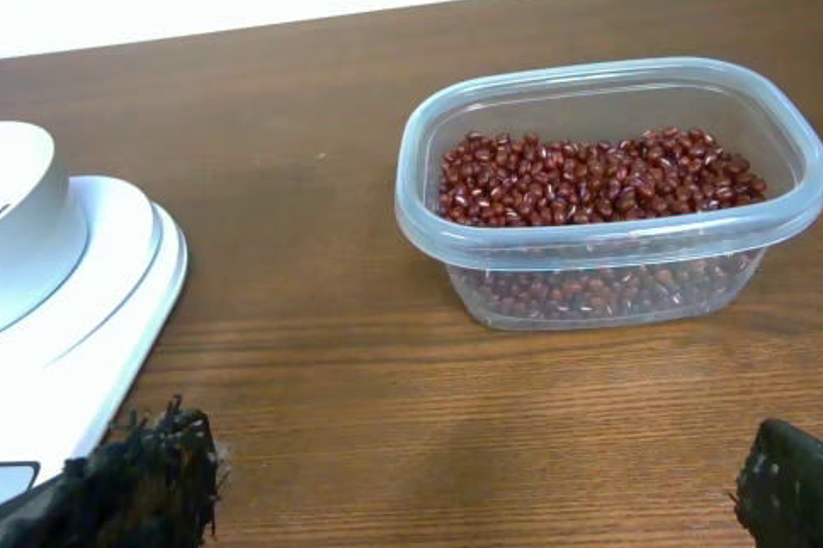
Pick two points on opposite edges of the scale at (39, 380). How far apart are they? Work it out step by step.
Physical span ≈ 5.6 cm
Edge pixels: (3, 330), (116, 408)
Apparent span = sqrt((116 - 3)^2 + (408 - 330)^2) = 137 px
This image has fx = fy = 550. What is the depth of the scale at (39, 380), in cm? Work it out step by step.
Depth = focal length * physical span / apparent span = 550 * 5.6 / 137 = 22.5 cm
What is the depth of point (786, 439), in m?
0.085
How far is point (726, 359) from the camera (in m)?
0.226
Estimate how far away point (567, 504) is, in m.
0.192
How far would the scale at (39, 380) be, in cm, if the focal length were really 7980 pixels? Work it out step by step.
Depth = focal length * physical span / apparent span = 7980 * 5.6 / 137 = 326.2 cm
